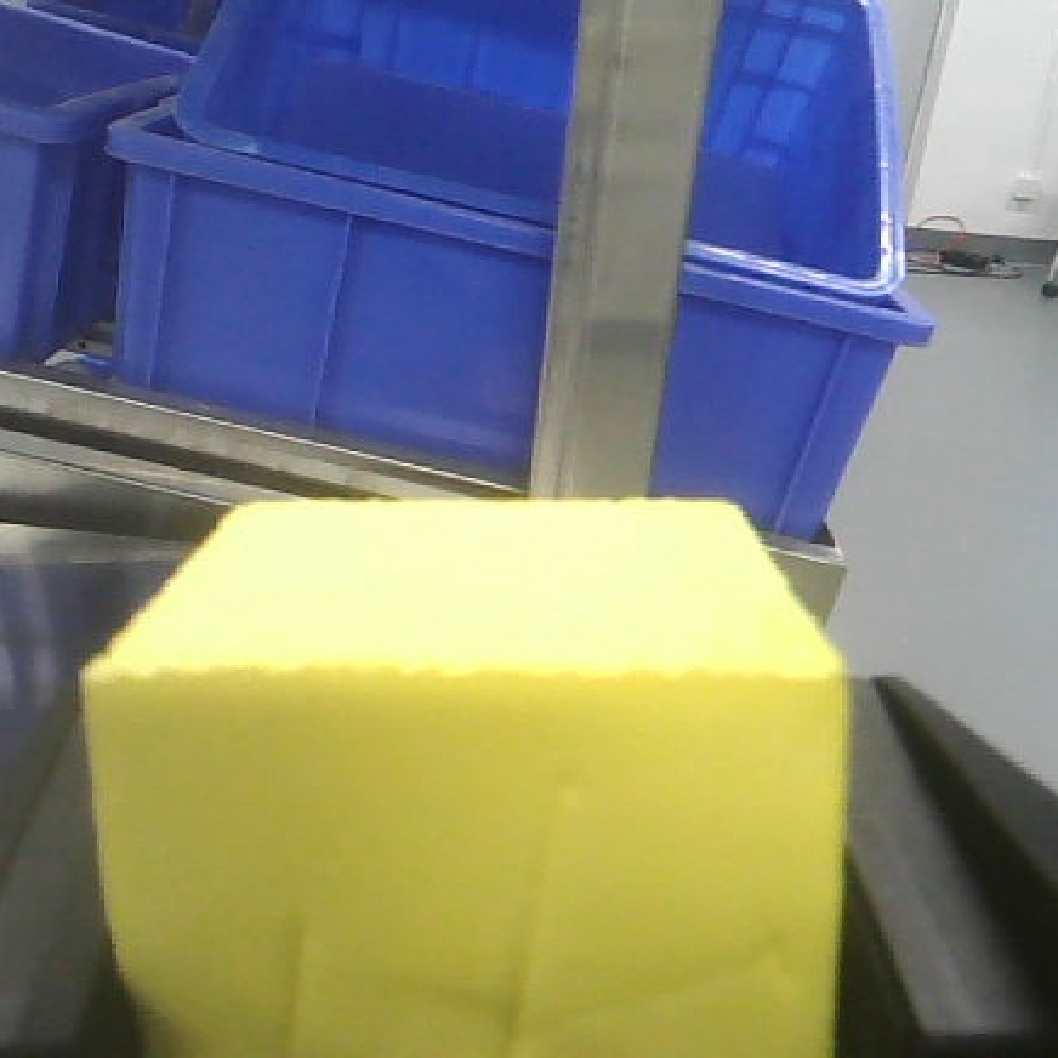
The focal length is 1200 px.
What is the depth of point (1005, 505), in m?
2.758
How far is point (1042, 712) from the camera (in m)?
1.991
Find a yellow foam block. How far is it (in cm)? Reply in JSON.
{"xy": [467, 765], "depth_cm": 7.5}
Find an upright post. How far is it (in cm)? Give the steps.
Location: (639, 185)
Edges: (565, 187), (690, 201)
Size in the image = √((690 − 565)² + (201 − 187)²) = 126 px
True size ≈ 6.2 cm
Distance from the camera = focal length × true size / size in the image = 1200 × 6.2 / 126 = 59.0 cm
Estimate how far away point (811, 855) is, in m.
0.078
